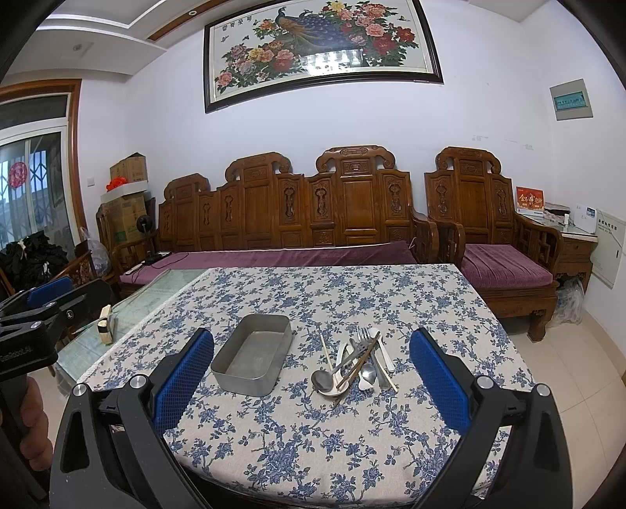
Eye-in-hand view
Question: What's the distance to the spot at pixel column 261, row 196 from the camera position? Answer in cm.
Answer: approximately 164.3 centimetres

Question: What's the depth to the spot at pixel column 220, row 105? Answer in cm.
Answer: approximately 150.1 centimetres

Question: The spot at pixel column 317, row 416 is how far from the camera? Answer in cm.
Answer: approximately 34.9 centimetres

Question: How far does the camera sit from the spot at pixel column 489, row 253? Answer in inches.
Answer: approximately 43.6 inches

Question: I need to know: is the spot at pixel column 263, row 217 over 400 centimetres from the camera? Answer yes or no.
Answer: no

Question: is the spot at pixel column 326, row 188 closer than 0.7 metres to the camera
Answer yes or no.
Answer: no

